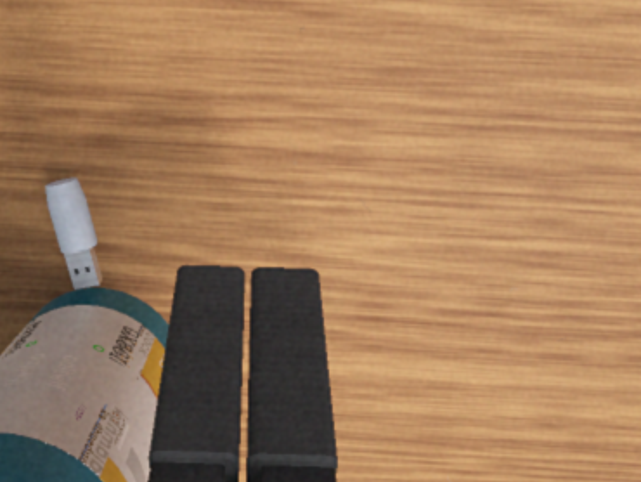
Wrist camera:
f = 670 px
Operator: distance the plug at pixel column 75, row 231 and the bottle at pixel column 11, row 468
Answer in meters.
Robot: 0.085 m
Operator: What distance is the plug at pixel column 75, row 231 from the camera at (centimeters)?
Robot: 19.2 cm
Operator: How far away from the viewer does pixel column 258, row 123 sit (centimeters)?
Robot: 19.8 cm
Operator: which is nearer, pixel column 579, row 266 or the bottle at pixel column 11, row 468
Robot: the bottle at pixel column 11, row 468
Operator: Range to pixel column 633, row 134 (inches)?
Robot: 8.1 in
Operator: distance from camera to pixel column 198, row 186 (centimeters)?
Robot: 20.2 cm
